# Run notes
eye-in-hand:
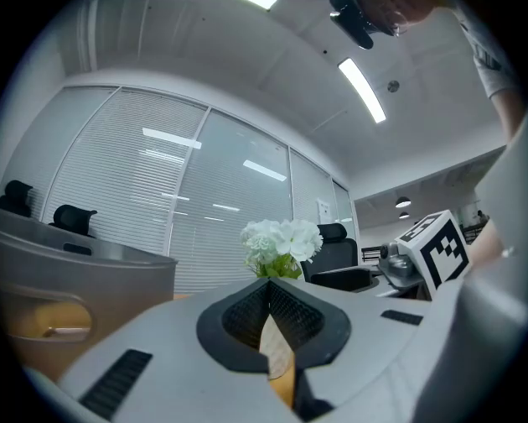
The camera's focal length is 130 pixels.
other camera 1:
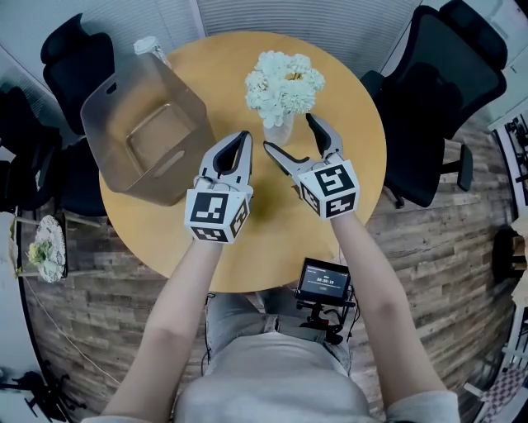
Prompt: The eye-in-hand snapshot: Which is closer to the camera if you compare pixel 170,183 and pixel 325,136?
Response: pixel 170,183

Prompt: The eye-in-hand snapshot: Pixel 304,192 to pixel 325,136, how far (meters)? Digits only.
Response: 1.99

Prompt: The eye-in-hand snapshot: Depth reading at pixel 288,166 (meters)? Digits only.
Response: 1.46

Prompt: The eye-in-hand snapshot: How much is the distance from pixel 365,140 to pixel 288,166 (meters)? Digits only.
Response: 2.63

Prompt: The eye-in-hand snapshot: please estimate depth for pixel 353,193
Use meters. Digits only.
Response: 2.57

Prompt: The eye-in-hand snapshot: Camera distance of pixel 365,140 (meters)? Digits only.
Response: 2.36

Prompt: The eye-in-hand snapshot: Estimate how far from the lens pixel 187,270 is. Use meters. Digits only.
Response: 0.68

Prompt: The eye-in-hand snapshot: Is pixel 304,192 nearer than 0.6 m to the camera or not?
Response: no

